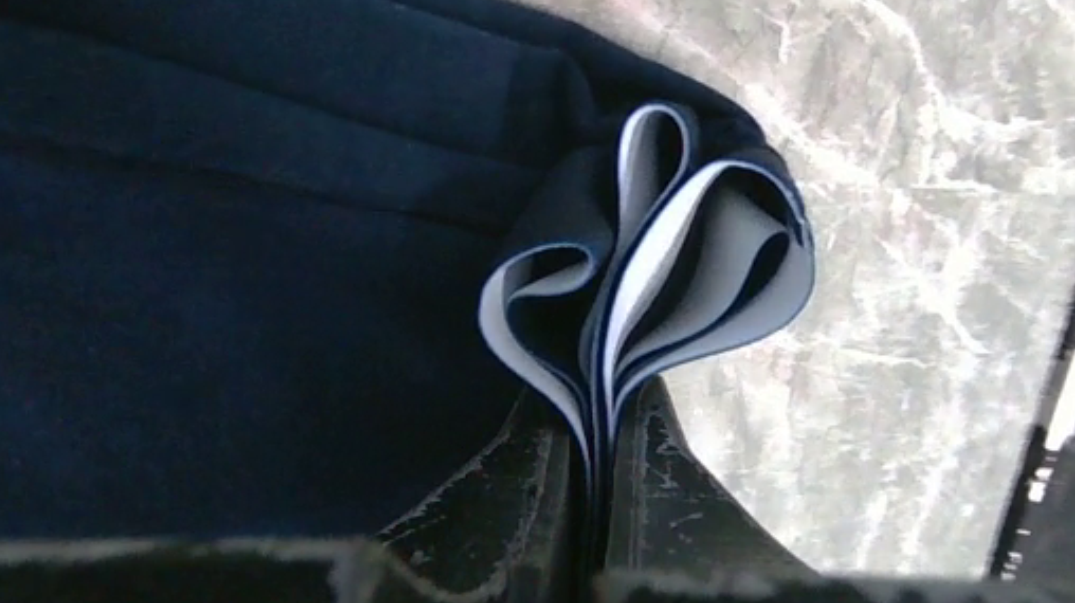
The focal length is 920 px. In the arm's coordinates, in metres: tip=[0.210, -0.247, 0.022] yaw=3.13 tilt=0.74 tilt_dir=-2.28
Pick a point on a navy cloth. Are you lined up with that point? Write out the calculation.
Navy cloth: at (155, 151)
Spot straight below the gripper: (577, 362)
Gap right in the image ~ -0.060 m
Gap up in the image ~ 0.043 m
Image right, in the arm's axes = (cos(yaw), sin(yaw)) = (cos(3.13), sin(3.13)) = (-1.000, 0.012)
Image up, in the arm's axes = (-sin(yaw), cos(yaw)) = (-0.012, -1.000)
Move = gap right * image right + gap up * image up = -0.060 * (-1.000, 0.012) + 0.043 * (-0.012, -1.000) = (0.059, -0.044) m
Target = tip + move = (0.210, -0.247) + (0.059, -0.044) = (0.269, -0.291) m
Distance to move = sqrt(0.059**2 + (-0.044)**2) = 0.074 m
Lined up (within 0.02 m)? 0.074 >= 0.02, so no
